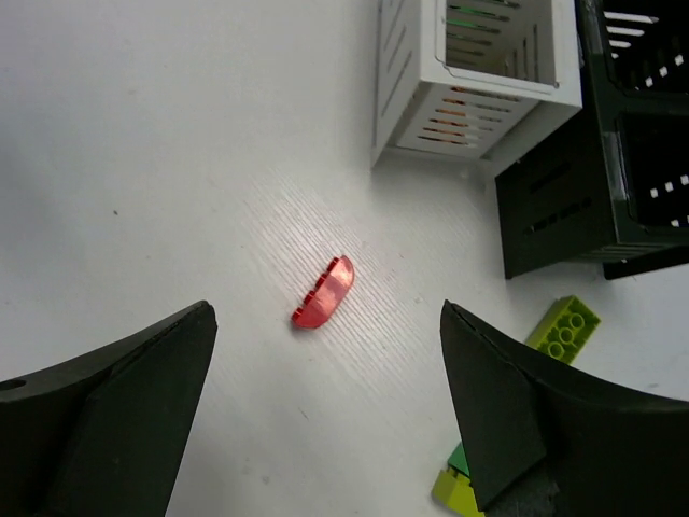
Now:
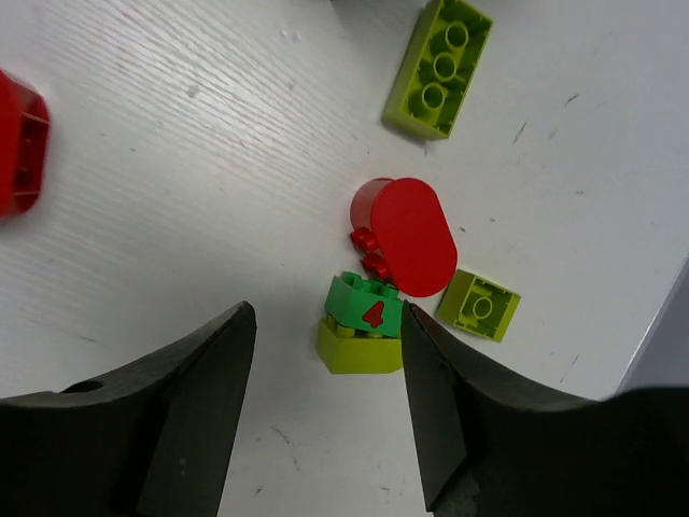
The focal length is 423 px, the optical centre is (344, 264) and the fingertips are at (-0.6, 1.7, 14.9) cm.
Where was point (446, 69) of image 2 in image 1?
[566, 337]
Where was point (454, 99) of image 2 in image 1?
[569, 356]
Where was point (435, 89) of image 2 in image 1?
[557, 346]
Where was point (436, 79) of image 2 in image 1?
[559, 340]
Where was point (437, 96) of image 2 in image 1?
[558, 350]
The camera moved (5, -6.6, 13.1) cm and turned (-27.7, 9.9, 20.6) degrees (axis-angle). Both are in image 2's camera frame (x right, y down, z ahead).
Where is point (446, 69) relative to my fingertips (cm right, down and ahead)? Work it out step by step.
In image 1: (566, 337)
Lens distortion: small, but the parallax is too slight for a reliable depth
Estimated depth ~ 21.5 cm
Right of the camera = (x - centre x) * depth / focal length = (446 - 344) * 21.5 / 423 = 5.2 cm
Down from the camera = (y - centre y) * depth / focal length = (69 - 264) * 21.5 / 423 = -9.9 cm
Offset = (right, down, depth) - fingertips = (5.2, -9.9, 21.5) - (-0.6, 1.7, 14.9) = (5.8, -11.6, 6.6) cm
Is that point where the fingertips would close? no
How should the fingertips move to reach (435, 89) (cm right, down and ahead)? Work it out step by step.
In image 1: (557, 346)
Lens distortion: small, but the parallax is too slight for a reliable depth
Estimated depth ~ 21.3 cm
Right of the camera = (x - centre x) * depth / focal length = (435 - 344) * 21.3 / 423 = 4.6 cm
Down from the camera = (y - centre y) * depth / focal length = (89 - 264) * 21.3 / 423 = -8.8 cm
Offset = (right, down, depth) - fingertips = (4.6, -8.8, 21.3) - (-0.6, 1.7, 14.9) = (5.2, -10.5, 6.4) cm
Is that point where the fingertips would close? no
